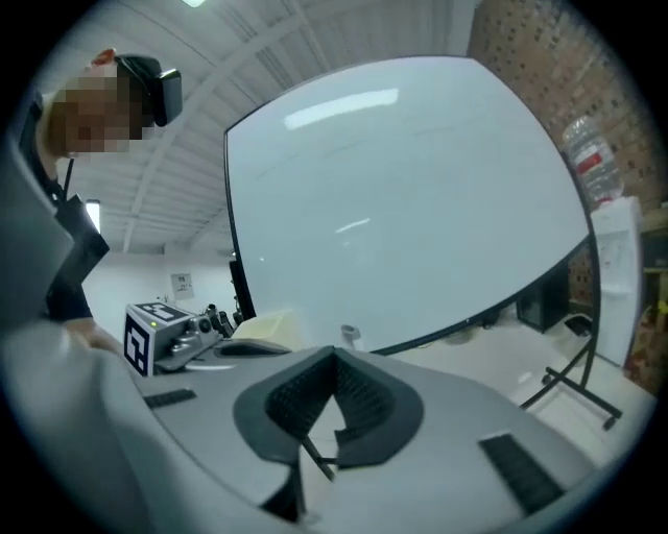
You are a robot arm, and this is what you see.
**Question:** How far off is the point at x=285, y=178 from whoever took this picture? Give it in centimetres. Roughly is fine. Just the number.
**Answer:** 35

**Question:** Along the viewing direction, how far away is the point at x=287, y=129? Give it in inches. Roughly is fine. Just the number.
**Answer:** 14

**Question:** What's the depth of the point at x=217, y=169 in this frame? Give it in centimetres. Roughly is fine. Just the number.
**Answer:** 163

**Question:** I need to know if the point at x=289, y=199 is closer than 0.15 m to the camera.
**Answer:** No.

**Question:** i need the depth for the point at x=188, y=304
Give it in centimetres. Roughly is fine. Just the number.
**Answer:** 265

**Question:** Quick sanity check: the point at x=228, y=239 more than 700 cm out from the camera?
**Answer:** No.

